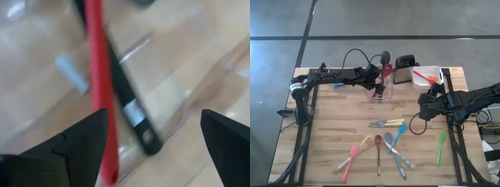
Q: How should I move, left or right, to get my gripper in line with the black handle at (124, 103)?
A: left
Q: Compute the distance along the gripper's forward axis from the finger tips to the red handle at (97, 69). Give it in centimetres.
A: about 6.0 centimetres
Q: In the hand cam, gripper up or down to aim squarely at the red handle at (97, 69)?
A: up
Q: Is the black handle at (124, 103) still farther away than 9.4 centimetres along the line the tool tip is pointing? (yes/no)
A: no
Q: Is the red handle at (97, 69) leftwards compared to the claw? (yes/no)
A: yes
